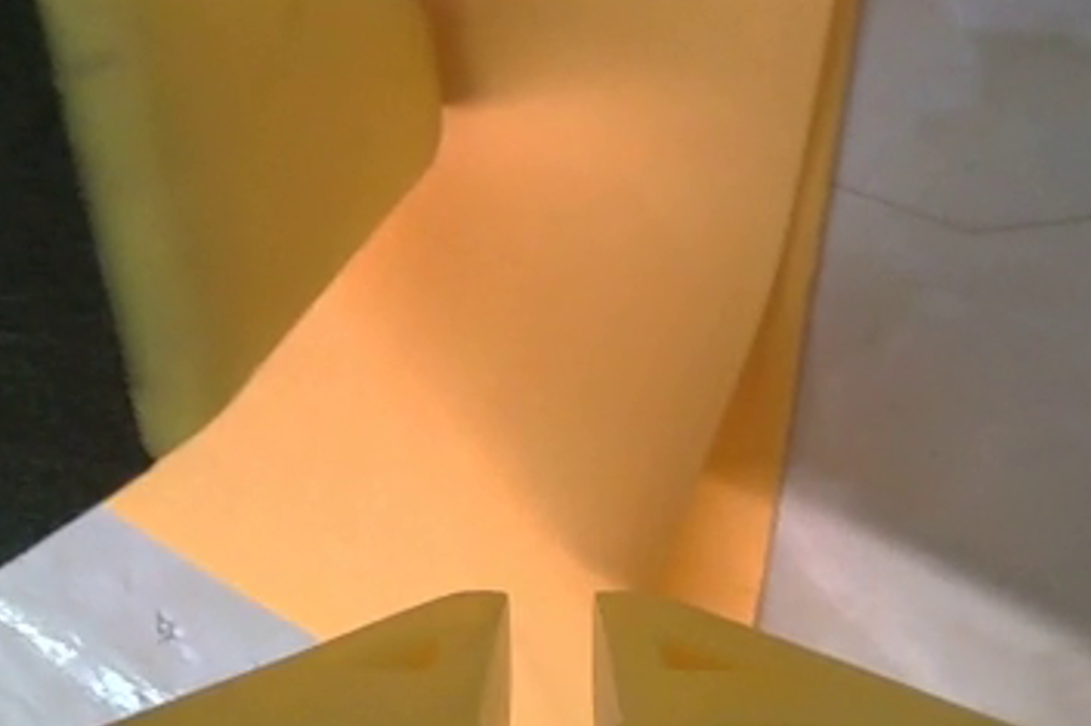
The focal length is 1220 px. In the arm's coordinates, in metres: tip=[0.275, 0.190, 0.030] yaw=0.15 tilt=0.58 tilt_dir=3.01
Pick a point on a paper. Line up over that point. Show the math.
Paper: pixel (579, 273)
Going straight down, the gripper lands at: (681, 515)
Offset right in the image: about -0.010 m
Offset up in the image: about 0.022 m
Image right, in the arm's axes = (cos(yaw), sin(yaw)) = (cos(0.15), sin(0.15)) = (0.989, 0.149)
Image up, in the arm's axes = (-sin(yaw), cos(yaw)) = (-0.149, 0.989)
Move = offset right * image right + offset up * image up = -0.010 * (0.989, 0.149) + 0.022 * (-0.149, 0.989) = (-0.013, 0.020) m
Goal = tip + move = (0.275, 0.190) + (-0.013, 0.020) = (0.262, 0.210) m
Length of the move = sqrt((-0.013)^2 + 0.020^2) = 0.024 m
Lined up before moving (within 0.02 m)? 0.024 >= 0.02, so no
